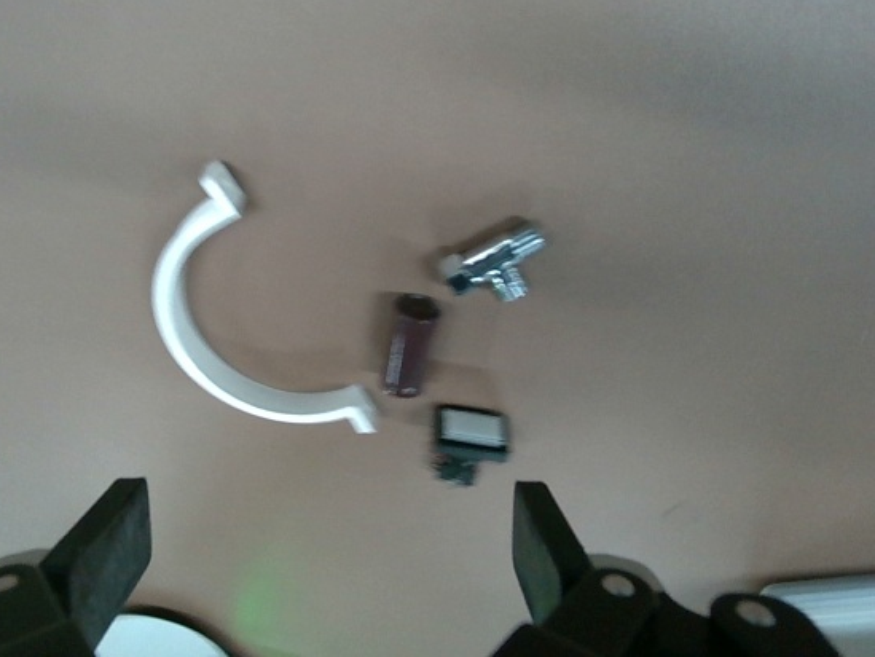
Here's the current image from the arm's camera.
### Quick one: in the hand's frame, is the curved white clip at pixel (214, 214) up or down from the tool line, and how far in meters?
0.083 up

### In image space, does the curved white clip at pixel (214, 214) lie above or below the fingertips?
above

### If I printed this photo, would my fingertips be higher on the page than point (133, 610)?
yes

